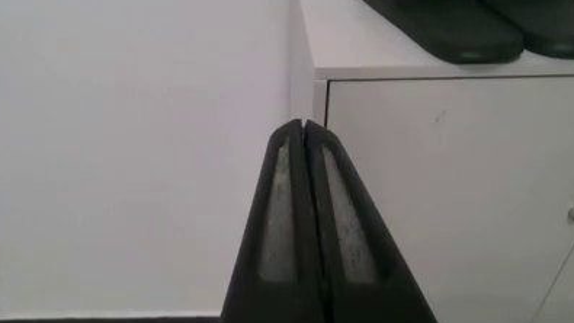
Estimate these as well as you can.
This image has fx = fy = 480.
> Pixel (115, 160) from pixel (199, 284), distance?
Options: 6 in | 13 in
13 in
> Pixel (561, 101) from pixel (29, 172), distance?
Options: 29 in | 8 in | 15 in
29 in
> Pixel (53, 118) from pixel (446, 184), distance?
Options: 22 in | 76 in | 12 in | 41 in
22 in
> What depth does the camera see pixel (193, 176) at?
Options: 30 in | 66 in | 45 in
30 in
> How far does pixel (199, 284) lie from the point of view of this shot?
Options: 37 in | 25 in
37 in
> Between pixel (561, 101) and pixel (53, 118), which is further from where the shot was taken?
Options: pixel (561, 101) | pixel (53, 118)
pixel (53, 118)
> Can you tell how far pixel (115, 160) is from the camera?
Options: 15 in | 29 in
29 in
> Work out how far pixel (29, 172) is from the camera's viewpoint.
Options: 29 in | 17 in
29 in
